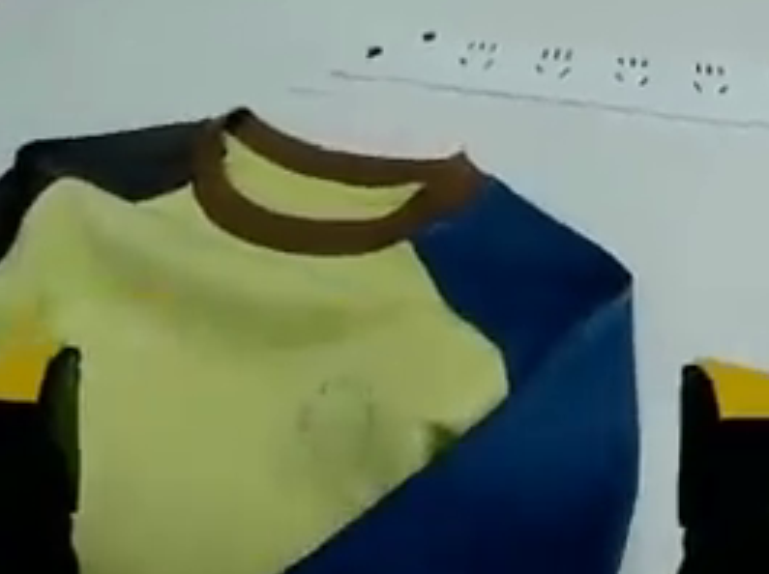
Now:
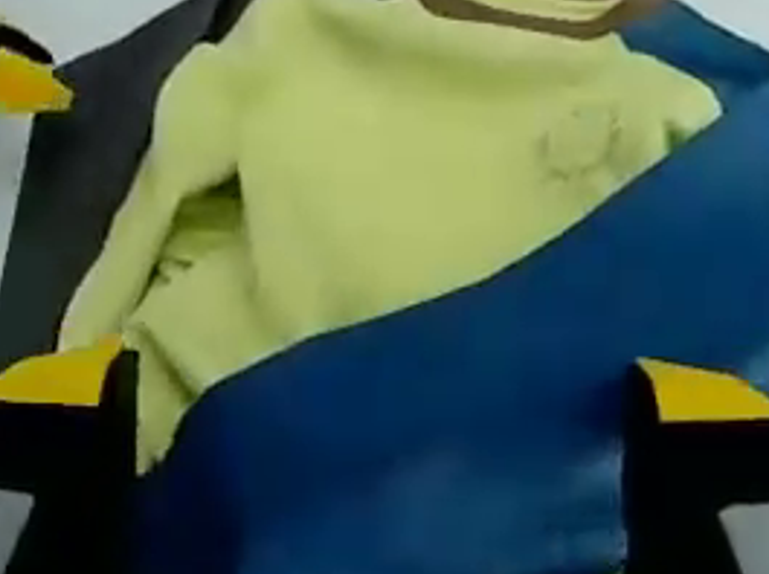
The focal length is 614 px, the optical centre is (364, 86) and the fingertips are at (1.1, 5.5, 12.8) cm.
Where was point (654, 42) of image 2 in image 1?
[452, 252]
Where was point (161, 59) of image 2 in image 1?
out of view
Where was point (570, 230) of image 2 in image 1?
[320, 549]
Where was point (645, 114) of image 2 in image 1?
[403, 409]
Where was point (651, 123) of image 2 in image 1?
[408, 423]
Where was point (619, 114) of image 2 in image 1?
[374, 406]
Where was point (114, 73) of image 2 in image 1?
out of view
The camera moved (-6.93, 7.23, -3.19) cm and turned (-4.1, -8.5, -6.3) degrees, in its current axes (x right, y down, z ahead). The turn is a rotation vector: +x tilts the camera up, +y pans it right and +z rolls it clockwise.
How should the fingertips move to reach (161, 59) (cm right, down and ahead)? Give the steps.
Match in image 1: out of view, so can't triangulate
Estimated depth ≈ 31.8 cm
Right of the camera ≈ -11.0 cm
Down from the camera ≈ -1.5 cm
From the fingertips = (right, down, depth) − fingertips = (-11.0, -1.5, 31.8) − (1.1, 5.5, 12.8) = (-12.1, -7.0, 19.0) cm
Would closing now pinch that exact spot? no
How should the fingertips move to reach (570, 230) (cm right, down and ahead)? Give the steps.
Match in image 1: (320, 549)
Lens distortion: too large to triangulate
Estimated depth ≈ 16.1 cm
Right of the camera ≈ 5.7 cm
Down from the camera ≈ 4.0 cm
From the fingertips = (right, down, depth) − fingertips = (5.7, 4.0, 16.1) − (1.1, 5.5, 12.8) = (4.6, -1.5, 3.3) cm
Would closing now pinch that exact spot? no
